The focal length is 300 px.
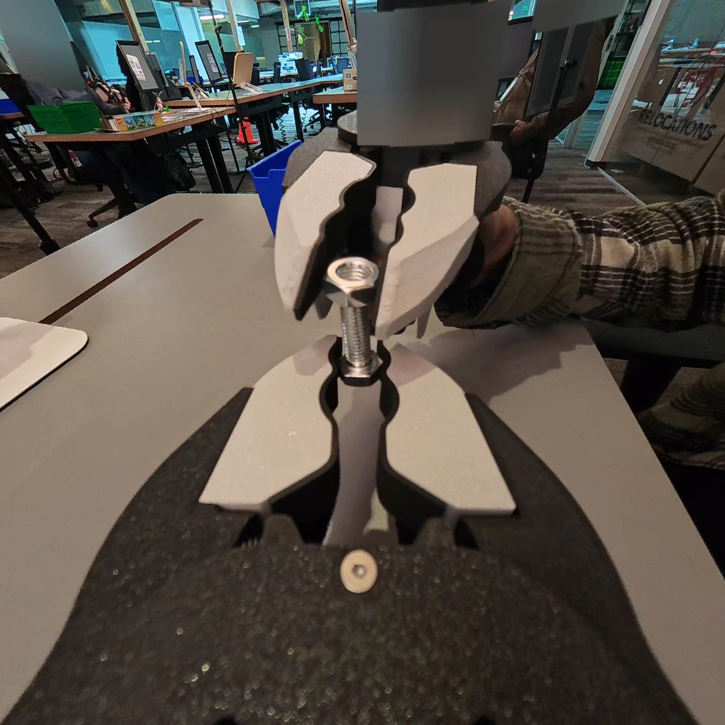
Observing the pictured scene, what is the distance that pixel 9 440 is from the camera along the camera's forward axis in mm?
239

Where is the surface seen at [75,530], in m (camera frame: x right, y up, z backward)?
(-0.178, -0.104, -0.189)

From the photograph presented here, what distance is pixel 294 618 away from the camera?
4.4cm

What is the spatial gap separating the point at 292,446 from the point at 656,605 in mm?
206

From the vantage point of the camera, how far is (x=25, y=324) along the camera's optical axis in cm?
34.5

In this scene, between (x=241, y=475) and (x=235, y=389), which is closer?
(x=241, y=475)

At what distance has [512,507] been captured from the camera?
64mm

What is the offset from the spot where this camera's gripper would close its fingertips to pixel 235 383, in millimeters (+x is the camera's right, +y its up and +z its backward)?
(-113, -29, -127)

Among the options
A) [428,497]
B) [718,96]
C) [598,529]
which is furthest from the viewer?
[718,96]

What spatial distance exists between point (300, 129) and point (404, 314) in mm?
5339

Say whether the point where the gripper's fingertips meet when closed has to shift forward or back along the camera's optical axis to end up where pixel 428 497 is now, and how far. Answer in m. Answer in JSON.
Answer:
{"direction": "back", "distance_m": 0.078}

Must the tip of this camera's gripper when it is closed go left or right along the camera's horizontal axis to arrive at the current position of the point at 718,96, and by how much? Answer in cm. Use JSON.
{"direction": "right", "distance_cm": 263.5}

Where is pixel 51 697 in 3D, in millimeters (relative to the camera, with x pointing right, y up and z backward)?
(-41, -44, -40)

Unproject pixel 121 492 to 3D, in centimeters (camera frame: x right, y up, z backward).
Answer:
(-16.2, -8.7, -20.5)

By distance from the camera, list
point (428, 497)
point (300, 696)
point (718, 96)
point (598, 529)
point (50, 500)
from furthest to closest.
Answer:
1. point (718, 96)
2. point (50, 500)
3. point (598, 529)
4. point (428, 497)
5. point (300, 696)

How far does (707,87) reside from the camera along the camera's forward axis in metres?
2.341

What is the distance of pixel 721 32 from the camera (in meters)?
2.343

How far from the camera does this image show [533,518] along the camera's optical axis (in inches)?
2.43

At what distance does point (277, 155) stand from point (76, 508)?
51.5cm

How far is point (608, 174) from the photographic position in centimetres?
309.8

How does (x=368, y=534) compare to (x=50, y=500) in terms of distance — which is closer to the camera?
(x=368, y=534)

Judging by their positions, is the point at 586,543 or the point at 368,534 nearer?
the point at 586,543

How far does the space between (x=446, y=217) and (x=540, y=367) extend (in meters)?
0.216

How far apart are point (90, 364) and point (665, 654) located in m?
0.454

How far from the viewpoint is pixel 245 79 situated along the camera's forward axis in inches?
112.39

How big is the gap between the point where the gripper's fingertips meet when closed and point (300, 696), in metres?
0.118

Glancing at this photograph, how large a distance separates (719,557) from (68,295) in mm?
696
